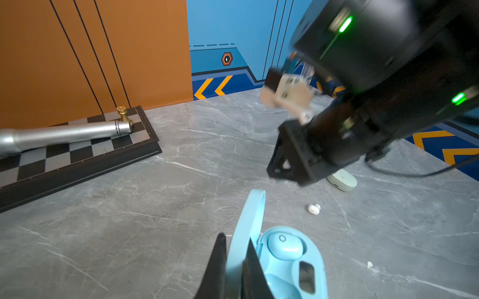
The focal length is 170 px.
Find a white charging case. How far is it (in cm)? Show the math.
Location: (341, 179)
Edges: (337, 187), (348, 172)
Apparent size = sqrt((348 - 337)^2 + (187 - 172)^2) = 19 px
Physical size ≈ 4.1 cm
Distance from the camera = focal length * physical size / apparent size = 170 * 4.1 / 19 = 36.7 cm
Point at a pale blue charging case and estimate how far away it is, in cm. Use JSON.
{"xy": [288, 253], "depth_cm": 10.3}
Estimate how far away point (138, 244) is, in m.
0.268
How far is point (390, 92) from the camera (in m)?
0.120
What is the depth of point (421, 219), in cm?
35.1
